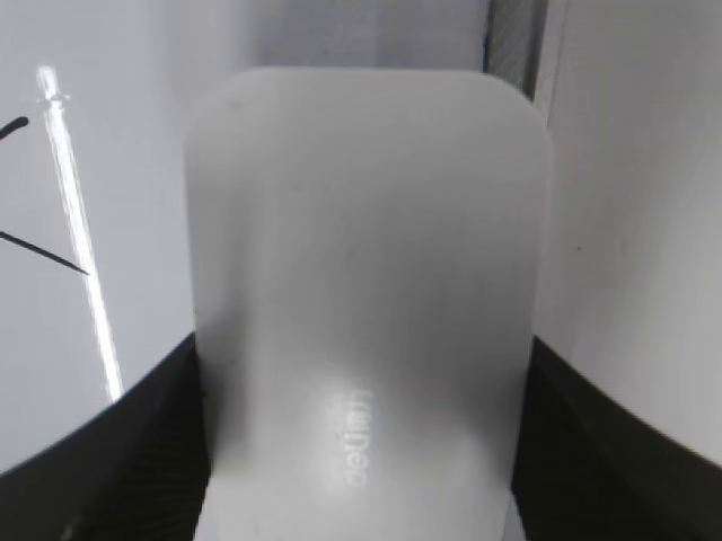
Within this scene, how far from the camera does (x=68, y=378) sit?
209 millimetres

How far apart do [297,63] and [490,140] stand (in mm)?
75

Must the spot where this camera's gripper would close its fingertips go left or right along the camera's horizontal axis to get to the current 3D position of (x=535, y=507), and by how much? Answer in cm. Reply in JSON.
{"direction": "right", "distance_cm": 3.1}

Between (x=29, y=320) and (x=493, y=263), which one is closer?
(x=493, y=263)

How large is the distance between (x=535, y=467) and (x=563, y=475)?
1.2cm

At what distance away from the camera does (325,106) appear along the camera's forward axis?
0.094 metres

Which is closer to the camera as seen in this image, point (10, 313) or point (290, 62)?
point (290, 62)

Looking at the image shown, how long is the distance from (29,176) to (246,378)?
0.116m

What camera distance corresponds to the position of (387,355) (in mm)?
105

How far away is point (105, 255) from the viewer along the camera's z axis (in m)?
0.184

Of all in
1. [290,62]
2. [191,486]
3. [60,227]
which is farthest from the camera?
[60,227]

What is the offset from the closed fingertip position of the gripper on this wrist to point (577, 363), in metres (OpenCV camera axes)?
(0.074, 0.013, 0.068)

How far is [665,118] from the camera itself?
0.500 feet

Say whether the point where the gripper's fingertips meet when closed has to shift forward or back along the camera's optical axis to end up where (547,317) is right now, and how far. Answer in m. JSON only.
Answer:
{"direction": "forward", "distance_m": 0.061}

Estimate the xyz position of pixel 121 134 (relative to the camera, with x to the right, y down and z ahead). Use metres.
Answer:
(-0.072, -0.034, 0.165)

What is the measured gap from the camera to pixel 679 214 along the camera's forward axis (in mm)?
164

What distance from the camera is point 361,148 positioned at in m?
0.095

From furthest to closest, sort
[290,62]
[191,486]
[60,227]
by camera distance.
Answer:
[60,227] → [290,62] → [191,486]

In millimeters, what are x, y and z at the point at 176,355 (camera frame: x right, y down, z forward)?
(-35, 20, 103)

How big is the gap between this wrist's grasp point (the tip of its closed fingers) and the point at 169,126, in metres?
0.092

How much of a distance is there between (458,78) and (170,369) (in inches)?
2.77

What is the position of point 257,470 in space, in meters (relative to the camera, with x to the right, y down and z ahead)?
(-0.021, 0.045, 0.113)

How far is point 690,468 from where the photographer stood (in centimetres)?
7.1

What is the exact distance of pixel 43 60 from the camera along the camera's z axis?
6.22 inches

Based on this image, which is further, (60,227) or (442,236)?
(60,227)

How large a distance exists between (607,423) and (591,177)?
0.315ft

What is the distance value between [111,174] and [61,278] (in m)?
0.046
